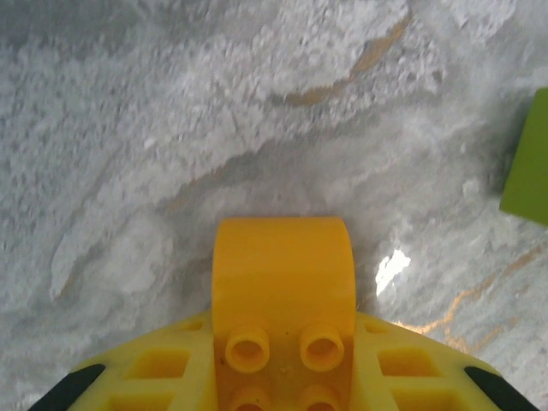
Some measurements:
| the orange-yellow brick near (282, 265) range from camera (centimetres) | 7.2 |
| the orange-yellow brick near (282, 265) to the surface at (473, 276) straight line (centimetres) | 6.1 |
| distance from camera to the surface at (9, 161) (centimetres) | 8.5 |
